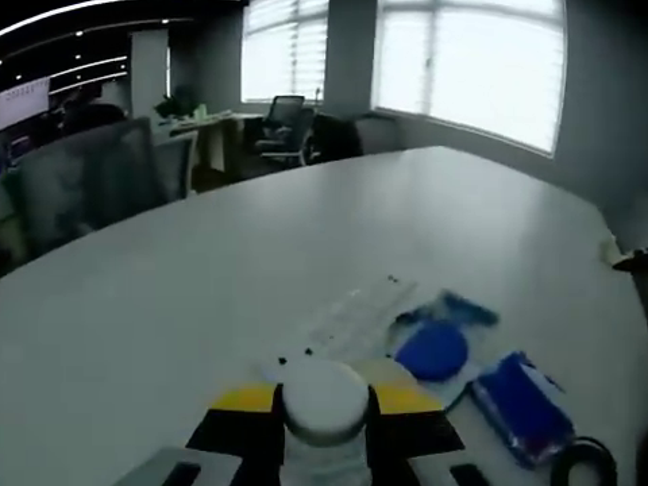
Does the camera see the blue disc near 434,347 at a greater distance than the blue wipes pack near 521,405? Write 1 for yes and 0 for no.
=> 1
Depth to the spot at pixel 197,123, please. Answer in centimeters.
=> 273.5 centimeters
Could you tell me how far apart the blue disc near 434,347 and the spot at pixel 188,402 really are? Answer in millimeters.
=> 286 millimeters
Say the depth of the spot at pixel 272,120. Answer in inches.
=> 109.5 inches
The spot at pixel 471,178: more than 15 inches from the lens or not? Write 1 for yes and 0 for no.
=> 1
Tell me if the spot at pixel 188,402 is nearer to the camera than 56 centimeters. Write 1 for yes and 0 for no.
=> 1
